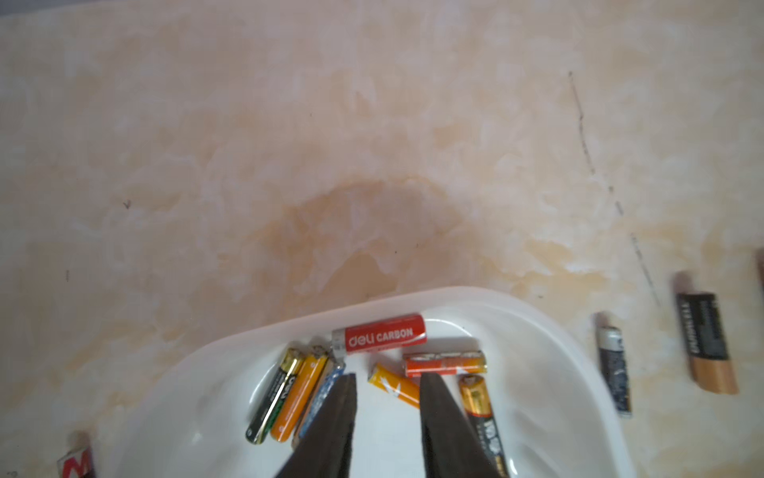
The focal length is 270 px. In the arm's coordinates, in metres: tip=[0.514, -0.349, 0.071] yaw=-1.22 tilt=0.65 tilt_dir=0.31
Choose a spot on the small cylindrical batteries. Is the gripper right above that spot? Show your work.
Small cylindrical batteries: at (381, 335)
Spot straight below the gripper: (382, 352)
Gap right in the image: about -0.002 m
Gap up in the image: about 0.010 m
Image right, in the arm's axes = (cos(yaw), sin(yaw)) = (cos(-1.22), sin(-1.22)) = (0.344, -0.939)
Image up, in the arm's axes = (-sin(yaw), cos(yaw)) = (0.939, 0.344)
Move = gap right * image right + gap up * image up = -0.002 * (0.344, -0.939) + 0.010 * (0.939, 0.344) = (0.009, 0.005) m
New position = tip + move = (0.514, -0.349) + (0.009, 0.005) = (0.523, -0.344) m
Distance to move = sqrt(0.009^2 + 0.005^2) = 0.010 m
Lined up (within 0.02 m)? 0.010 < 0.02, so yes
